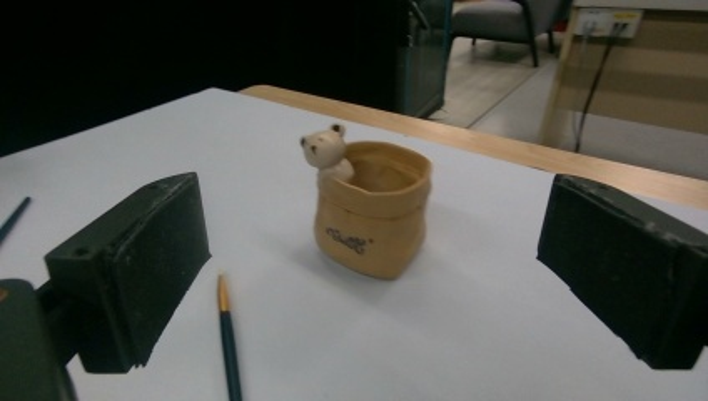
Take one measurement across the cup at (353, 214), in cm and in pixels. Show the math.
Physical span ~ 9.4 cm
Opposite edges: (337, 261), (378, 143)
Span in the image = sqrt((378 - 337)**2 + (261 - 143)**2) = 125 px
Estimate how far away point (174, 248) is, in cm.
7.9
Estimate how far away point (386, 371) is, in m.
0.206
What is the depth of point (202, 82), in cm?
129.6
